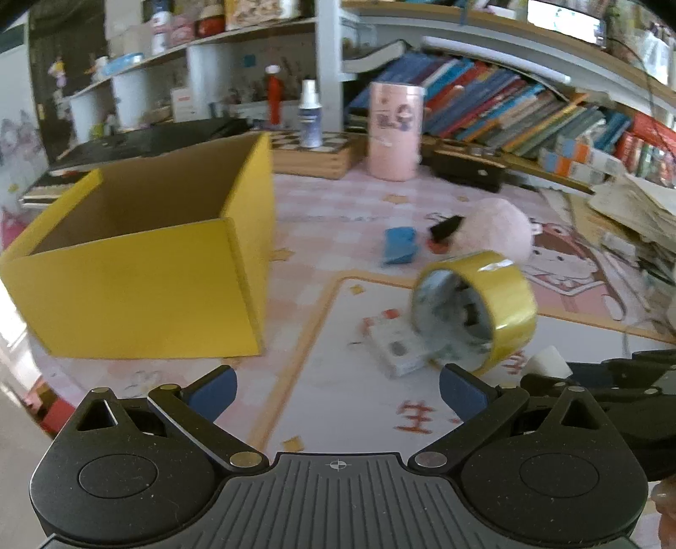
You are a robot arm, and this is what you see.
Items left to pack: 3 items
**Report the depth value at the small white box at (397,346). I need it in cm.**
Around 22.5 centimetres

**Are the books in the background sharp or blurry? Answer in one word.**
Blurry

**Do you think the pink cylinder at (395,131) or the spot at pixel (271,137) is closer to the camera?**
The pink cylinder at (395,131)

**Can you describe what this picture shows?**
A black gripper reaches over a cluttered desk with a pink checked mat, an open yellow box, a roll of tape and other small items, with shelves of books behind.

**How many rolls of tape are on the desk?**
There is one roll of tape on the desk.

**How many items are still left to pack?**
3 items

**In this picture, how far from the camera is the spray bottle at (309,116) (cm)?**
Around 45.5 centimetres

